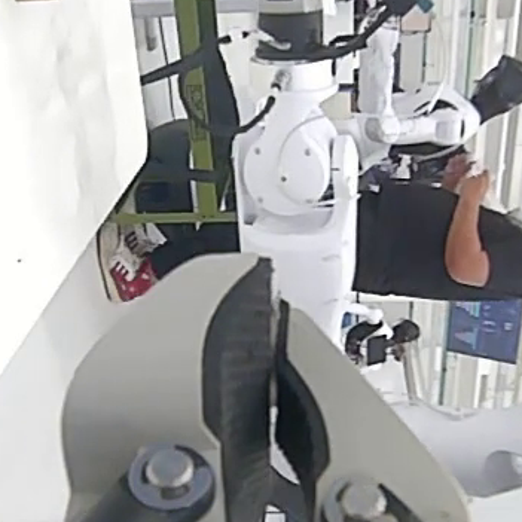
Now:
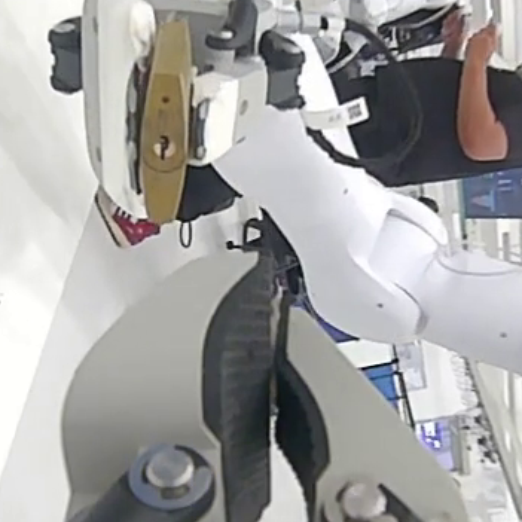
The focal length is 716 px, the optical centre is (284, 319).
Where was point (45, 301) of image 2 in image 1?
[49, 270]
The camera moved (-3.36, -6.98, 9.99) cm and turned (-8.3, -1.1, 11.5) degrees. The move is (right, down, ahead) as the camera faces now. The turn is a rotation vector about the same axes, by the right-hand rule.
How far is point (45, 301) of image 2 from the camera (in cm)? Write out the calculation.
Same point in image 1: (49, 270)
Lens distortion: small
With the camera's turn undone = (49, 270) rotated by (8.3, 1.1, -11.5) degrees = (45, 213)
Parallax in y = 213 - 301 = -88 px
Pixels from centre = 213 - 319 = -106 px
Depth = (focal length * move down - pixels from centre * move ahead) / parallax = (716 * (-6.98) - (-106) * 9.99) / (-88) = (-4997.68 - (-1058.94)) / (-88) = -3938.74 / (-88) = 44.8 cm
